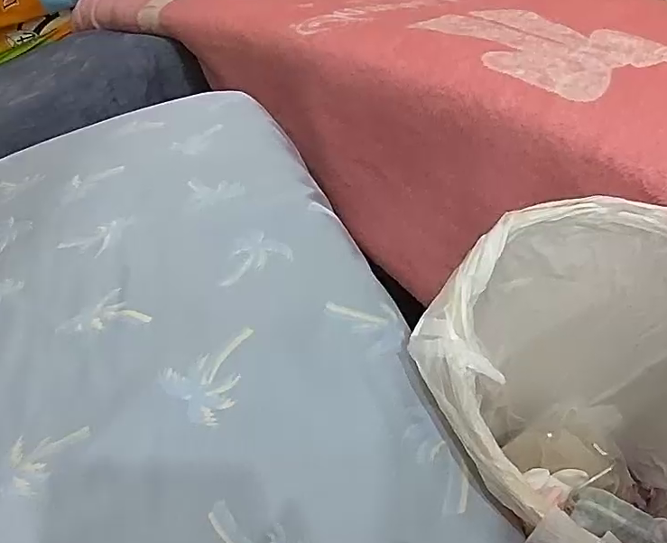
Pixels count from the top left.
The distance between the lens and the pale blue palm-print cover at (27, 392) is 10.2 in.
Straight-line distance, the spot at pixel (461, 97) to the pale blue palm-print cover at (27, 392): 14.5 in.
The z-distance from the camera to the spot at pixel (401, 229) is 21.1 in.
